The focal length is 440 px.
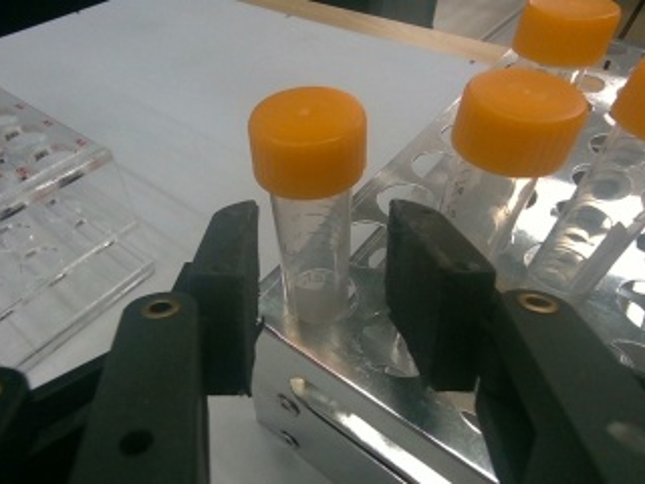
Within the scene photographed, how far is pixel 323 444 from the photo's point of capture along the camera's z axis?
0.438 feet

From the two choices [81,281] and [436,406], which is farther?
[81,281]

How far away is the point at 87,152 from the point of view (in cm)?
16.2

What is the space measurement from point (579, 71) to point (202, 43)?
0.375m

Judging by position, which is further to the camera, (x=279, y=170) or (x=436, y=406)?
(x=436, y=406)

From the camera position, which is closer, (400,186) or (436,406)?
(436,406)

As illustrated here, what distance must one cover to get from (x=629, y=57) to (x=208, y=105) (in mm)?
258

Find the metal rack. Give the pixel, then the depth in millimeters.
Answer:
(390, 353), 104 millimeters

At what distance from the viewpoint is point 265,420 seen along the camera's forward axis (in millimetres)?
157

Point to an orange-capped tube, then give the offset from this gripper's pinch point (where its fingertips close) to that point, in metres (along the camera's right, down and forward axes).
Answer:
[311, 202], offset (-0.003, -0.014, -0.034)

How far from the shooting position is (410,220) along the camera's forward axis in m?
0.084

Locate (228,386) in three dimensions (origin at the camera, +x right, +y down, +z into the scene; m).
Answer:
(-0.017, 0.026, 0.078)

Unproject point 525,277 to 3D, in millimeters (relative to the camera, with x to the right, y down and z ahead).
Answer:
(50, 9, 111)

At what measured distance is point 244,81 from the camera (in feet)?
1.167

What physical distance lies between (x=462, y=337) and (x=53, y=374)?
6.80 inches

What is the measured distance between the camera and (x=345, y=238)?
0.093 m

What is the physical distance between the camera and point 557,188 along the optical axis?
148 mm

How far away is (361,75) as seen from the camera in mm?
367
